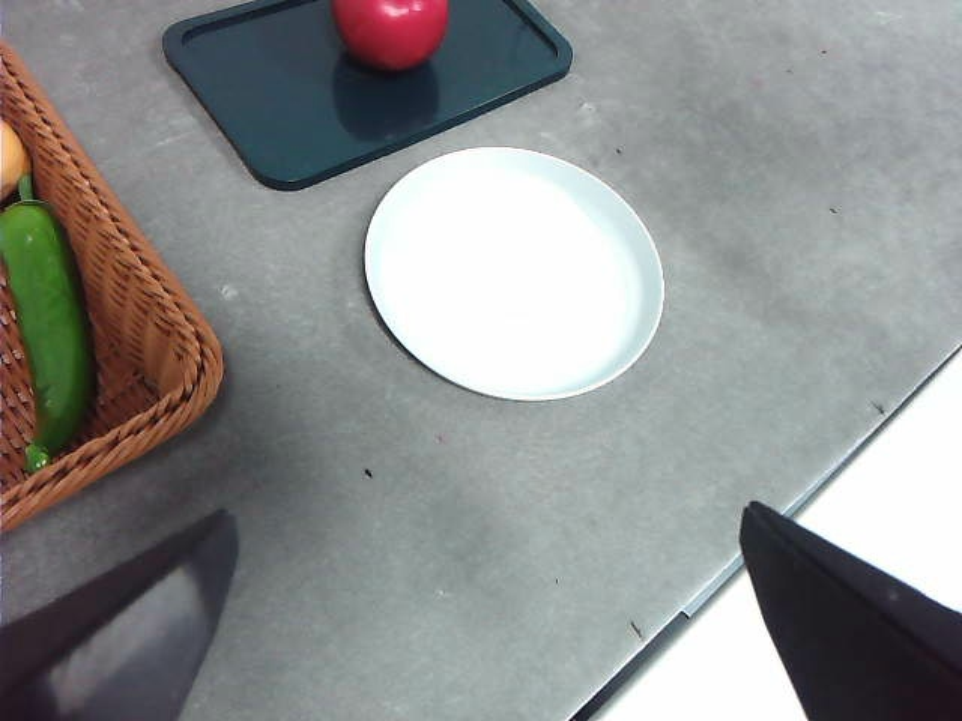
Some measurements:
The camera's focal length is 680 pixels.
Question: What is the camera-relative position of the green pepper, in centimetres, with the axes x right, y up, z backward?
Answer: -22.7, 5.5, -34.1

